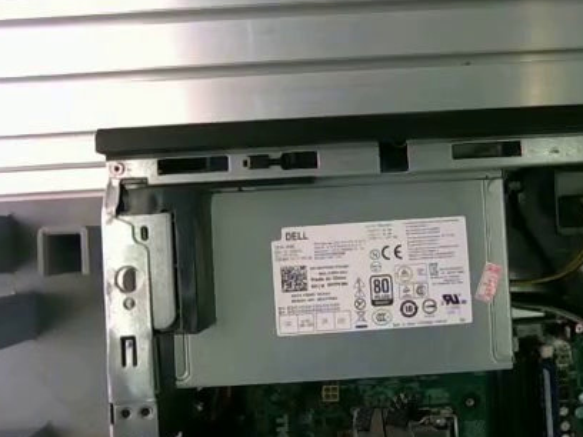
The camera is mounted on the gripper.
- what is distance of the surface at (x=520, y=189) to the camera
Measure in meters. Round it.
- Approximately 0.36 meters
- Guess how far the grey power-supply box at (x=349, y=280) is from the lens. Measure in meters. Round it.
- Approximately 0.22 meters
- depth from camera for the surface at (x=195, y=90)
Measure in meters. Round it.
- Approximately 0.39 meters
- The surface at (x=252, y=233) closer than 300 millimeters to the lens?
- Yes
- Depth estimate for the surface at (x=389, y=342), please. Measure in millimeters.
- Approximately 220 millimeters
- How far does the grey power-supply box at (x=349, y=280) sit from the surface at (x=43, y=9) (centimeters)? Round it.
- Approximately 31 centimeters
